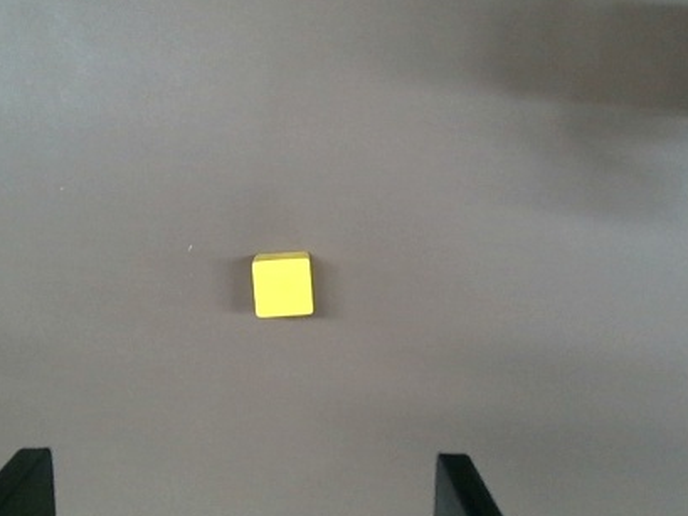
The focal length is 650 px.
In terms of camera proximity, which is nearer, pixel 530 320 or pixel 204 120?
pixel 204 120

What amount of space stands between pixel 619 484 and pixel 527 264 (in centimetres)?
23.6

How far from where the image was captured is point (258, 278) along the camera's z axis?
0.56 m

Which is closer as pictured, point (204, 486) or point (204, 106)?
point (204, 106)

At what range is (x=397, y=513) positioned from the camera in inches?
25.39

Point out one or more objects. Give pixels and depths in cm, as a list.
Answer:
- yellow block [281, 284]: 55.9 cm

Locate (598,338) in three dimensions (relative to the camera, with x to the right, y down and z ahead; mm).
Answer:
(237, 75, 633)

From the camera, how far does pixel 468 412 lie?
63.5cm

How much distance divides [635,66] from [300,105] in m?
0.30

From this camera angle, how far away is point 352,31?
57.9 cm

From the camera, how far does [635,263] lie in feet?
2.05

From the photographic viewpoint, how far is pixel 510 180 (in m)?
0.61

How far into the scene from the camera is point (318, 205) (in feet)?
1.97

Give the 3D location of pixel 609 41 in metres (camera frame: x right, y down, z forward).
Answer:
(0.239, -0.196, 0.596)

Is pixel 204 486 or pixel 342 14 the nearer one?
pixel 342 14

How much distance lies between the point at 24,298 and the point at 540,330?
1.598 ft

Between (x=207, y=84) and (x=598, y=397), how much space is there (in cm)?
46.9

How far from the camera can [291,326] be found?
0.61m
